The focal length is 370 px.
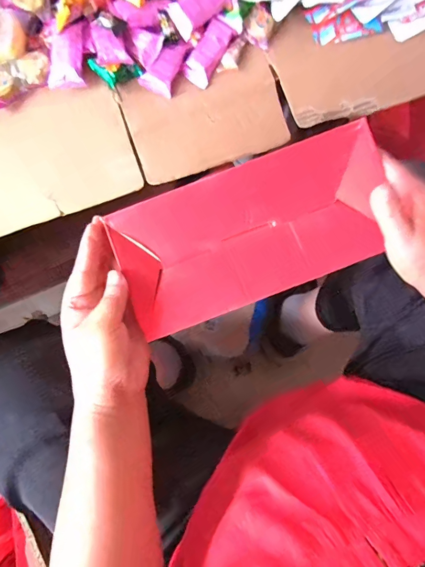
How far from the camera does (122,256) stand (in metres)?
0.342

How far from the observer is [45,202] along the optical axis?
497 millimetres

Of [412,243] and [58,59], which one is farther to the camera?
[58,59]

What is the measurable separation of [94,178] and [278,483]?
427mm

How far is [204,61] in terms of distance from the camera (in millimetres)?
503

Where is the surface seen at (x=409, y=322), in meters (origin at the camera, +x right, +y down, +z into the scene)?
(0.235, 0.046, 0.436)

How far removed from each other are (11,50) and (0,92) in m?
0.052

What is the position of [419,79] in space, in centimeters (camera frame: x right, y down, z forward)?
(31.0, -30.4, 54.7)

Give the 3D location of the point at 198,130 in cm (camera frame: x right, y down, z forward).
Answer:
(-2.0, -21.4, 51.3)

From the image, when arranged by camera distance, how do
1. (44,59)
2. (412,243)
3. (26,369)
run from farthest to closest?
(44,59) → (26,369) → (412,243)

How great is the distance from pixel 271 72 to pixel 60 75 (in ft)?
0.938

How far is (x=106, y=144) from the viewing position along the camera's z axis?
498 millimetres

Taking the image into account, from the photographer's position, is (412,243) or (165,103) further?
(165,103)

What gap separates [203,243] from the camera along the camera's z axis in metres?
0.353

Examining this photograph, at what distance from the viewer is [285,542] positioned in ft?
0.821

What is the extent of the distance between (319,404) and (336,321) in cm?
23.0

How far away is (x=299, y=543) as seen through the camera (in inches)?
9.60

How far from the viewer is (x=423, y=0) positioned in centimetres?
52.0

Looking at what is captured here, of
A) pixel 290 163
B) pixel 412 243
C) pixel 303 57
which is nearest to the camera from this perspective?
pixel 412 243

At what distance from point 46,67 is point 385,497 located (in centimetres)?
58.7

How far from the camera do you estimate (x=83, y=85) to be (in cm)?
47.9

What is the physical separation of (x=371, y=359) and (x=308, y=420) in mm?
146
